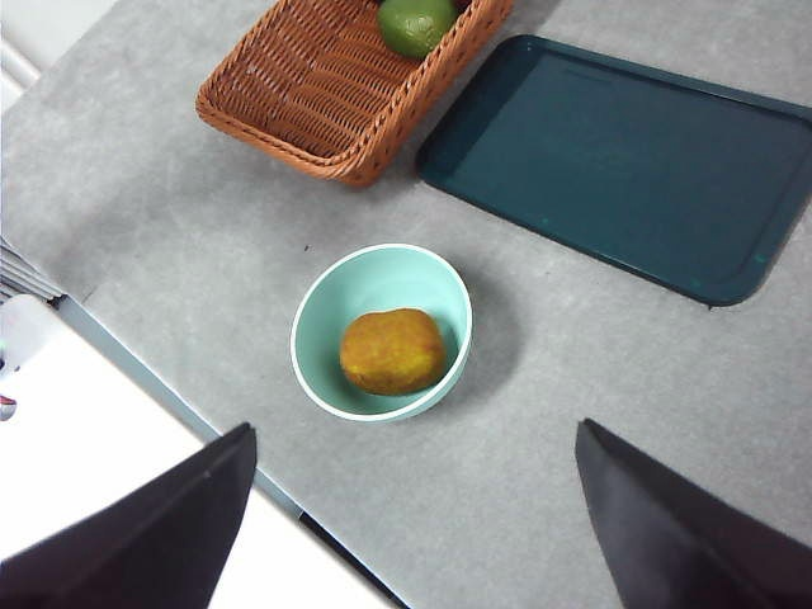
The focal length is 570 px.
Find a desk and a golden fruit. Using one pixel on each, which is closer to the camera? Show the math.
Desk: at (192, 242), depth ≈ 50.9 cm
Golden fruit: at (391, 352), depth ≈ 35.9 cm
Comparison: 35.9 < 50.9
Closer to the camera: golden fruit
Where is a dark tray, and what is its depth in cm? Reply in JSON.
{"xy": [622, 157], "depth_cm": 42.0}
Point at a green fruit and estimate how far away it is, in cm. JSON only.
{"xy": [418, 20], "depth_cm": 46.5}
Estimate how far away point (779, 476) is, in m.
0.312
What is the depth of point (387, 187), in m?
0.475
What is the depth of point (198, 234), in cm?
51.2
